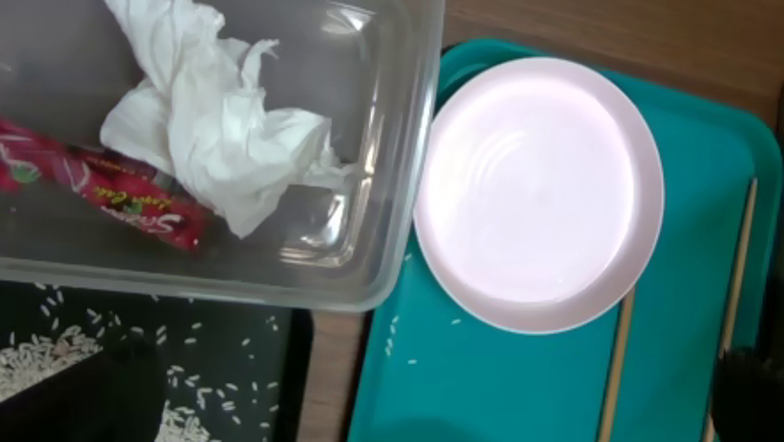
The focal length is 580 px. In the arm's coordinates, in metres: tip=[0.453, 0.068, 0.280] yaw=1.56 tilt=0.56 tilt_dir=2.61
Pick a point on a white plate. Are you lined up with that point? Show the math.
White plate: at (540, 205)
Going straight down, the gripper lands at: (309, 227)
Error right in the picture ≈ 0.159 m
Error up in the picture ≈ 0.014 m
Picture right, in the arm's axes = (cos(yaw), sin(yaw)) = (cos(1.56), sin(1.56)) = (0.011, 1.000)
Picture up, in the arm's axes = (-sin(yaw), cos(yaw)) = (-1.000, 0.011)
Move = error right * picture right + error up * picture up = 0.159 * (0.011, 1.000) + 0.014 * (-1.000, 0.011) = (-0.012, 0.159) m
Goal = tip + move = (0.453, 0.068) + (-0.012, 0.159) = (0.441, 0.227) m
Distance to move = sqrt((-0.012)^2 + 0.159^2) = 0.159 m
Lined up (within 0.02 m)? 0.159 >= 0.02, so no
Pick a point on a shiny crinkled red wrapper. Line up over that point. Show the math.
Shiny crinkled red wrapper: at (20, 157)
Going straight down, the gripper lands at: (309, 227)
Error right in the picture ≈ -0.151 m
Error up in the picture ≈ 0.041 m
Picture right, in the arm's axes = (cos(yaw), sin(yaw)) = (cos(1.56), sin(1.56)) = (0.011, 1.000)
Picture up, in the arm's axes = (-sin(yaw), cos(yaw)) = (-1.000, 0.011)
Move = error right * picture right + error up * picture up = -0.151 * (0.011, 1.000) + 0.041 * (-1.000, 0.011) = (-0.043, -0.151) m
Goal = tip + move = (0.453, 0.068) + (-0.043, -0.151) = (0.410, -0.083) m
Distance to move = sqrt((-0.043)^2 + (-0.151)^2) = 0.157 m
Already lined up (within 0.02 m)? 0.157 >= 0.02, so no
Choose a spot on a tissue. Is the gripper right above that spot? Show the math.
Tissue: at (188, 121)
Going straight down, the gripper lands at: (309, 227)
Error right in the picture ≈ -0.066 m
Error up in the picture ≈ 0.060 m
Picture right, in the arm's axes = (cos(yaw), sin(yaw)) = (cos(1.56), sin(1.56)) = (0.011, 1.000)
Picture up, in the arm's axes = (-sin(yaw), cos(yaw)) = (-1.000, 0.011)
Move = error right * picture right + error up * picture up = -0.066 * (0.011, 1.000) + 0.060 * (-1.000, 0.011) = (-0.061, -0.065) m
Goal = tip + move = (0.453, 0.068) + (-0.061, -0.065) = (0.392, 0.003) m
Distance to move = sqrt((-0.061)^2 + (-0.065)^2) = 0.089 m
Lined up (within 0.02 m)? 0.089 >= 0.02, so no
